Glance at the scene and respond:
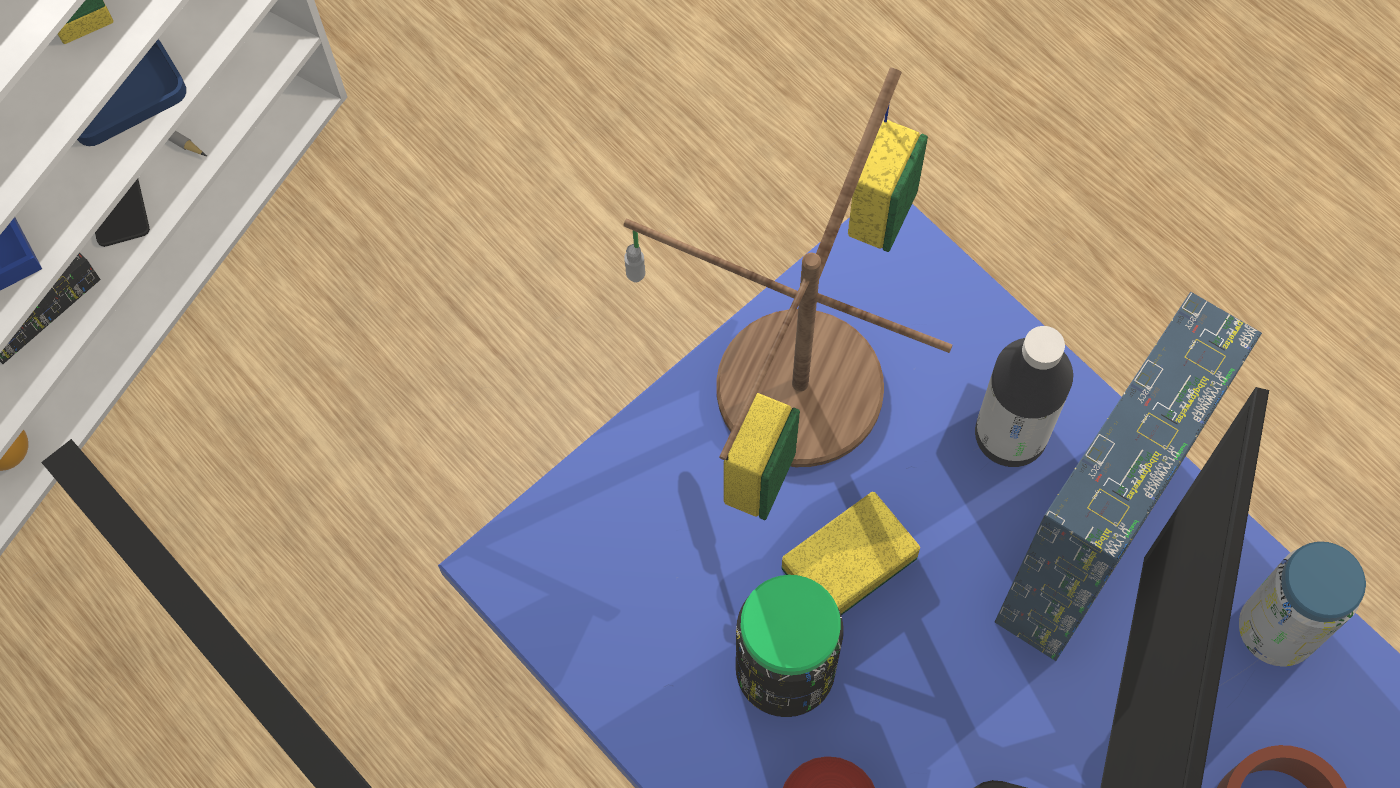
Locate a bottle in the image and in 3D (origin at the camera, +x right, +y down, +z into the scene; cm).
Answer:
(1024, 398), at (24.7, 0.3, 150.8)

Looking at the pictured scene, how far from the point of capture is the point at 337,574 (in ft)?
8.387

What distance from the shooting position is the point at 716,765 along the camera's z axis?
5.060ft

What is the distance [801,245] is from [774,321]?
3.511 feet

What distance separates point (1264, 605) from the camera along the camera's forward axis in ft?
4.919

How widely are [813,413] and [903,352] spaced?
0.100 metres

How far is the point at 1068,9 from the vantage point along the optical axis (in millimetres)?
2865

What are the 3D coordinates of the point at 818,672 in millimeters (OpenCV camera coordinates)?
(87, 204, 1445)

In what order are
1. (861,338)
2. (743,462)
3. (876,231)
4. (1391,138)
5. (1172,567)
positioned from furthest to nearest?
1. (1391,138)
2. (861,338)
3. (876,231)
4. (743,462)
5. (1172,567)

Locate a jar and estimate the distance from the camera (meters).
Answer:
(788, 645), 1.433 meters

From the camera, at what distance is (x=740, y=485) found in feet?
4.735

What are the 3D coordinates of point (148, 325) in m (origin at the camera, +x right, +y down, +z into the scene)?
(-0.747, -0.093, 2.680)

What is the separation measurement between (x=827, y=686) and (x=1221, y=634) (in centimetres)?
47.5

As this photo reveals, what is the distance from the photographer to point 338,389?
2.654 metres

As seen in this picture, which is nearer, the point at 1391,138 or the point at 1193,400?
the point at 1193,400

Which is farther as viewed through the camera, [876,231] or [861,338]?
[861,338]

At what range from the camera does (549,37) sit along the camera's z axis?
112.49 inches

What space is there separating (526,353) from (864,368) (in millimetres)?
1085

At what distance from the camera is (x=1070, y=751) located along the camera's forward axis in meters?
1.543
